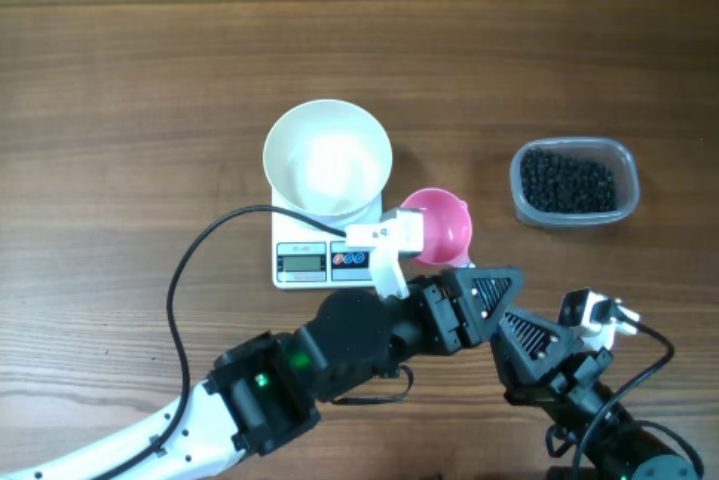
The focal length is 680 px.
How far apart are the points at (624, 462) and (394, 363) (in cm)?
20.9
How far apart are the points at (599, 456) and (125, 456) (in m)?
0.43
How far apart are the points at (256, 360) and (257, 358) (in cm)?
0.2
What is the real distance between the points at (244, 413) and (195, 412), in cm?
3.7
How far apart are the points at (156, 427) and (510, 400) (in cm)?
36.2
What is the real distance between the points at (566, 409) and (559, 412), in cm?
0.8
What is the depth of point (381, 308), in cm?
49.1
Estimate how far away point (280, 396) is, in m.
0.53
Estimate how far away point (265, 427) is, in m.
0.51
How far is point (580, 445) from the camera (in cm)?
64.1
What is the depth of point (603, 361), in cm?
60.0
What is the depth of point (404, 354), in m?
0.57
